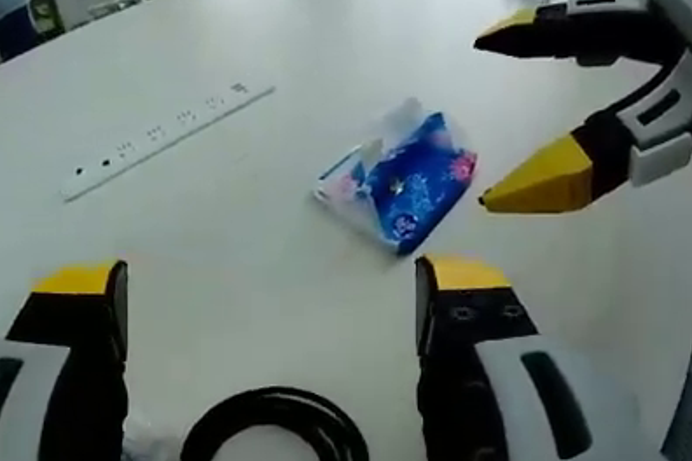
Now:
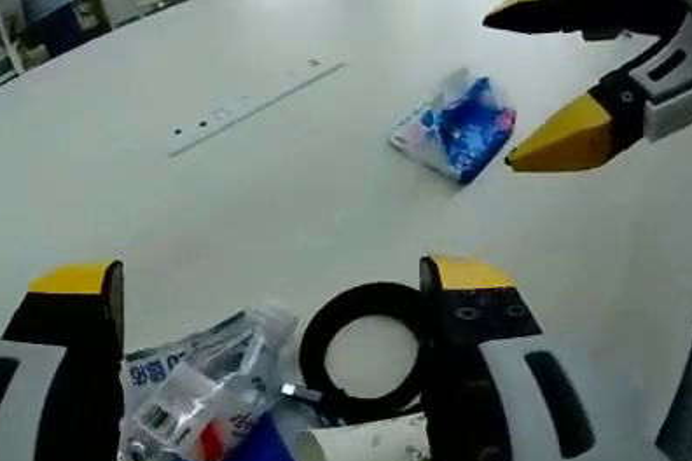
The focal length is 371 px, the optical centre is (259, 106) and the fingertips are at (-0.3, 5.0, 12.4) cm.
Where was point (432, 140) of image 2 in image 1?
[363, 202]
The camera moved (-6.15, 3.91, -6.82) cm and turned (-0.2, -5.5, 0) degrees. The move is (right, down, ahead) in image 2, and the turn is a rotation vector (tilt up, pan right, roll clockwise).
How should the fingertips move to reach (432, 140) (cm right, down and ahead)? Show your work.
In image 1: (363, 202)
Lens distortion: large, but it mostly cancels out here
Corrected for the turn = (363, 202) rotated by (0.2, 5.5, 0) degrees = (402, 204)
Parallax in y = 204 - 140 = 64 px
Pixels from centre = 204 - 106 = 98 px
Depth = (focal length × move down - pixels from centre × move ahead) / parallax = (371 × 3.91 - 98 × (-6.82)) / 64 = (1450.61 - (-668.36)) / 64 = 2118.97 / 64 = 33.1 cm
Right of the camera ≈ 16.8 cm
Down from the camera ≈ 3.3 cm
From the fingertips = (right, down, depth) - fingertips = (16.8, 3.3, 33.1) - (-0.3, 5.0, 12.4) = (17.1, -1.7, 20.7) cm
Is that point where the fingertips would close? no
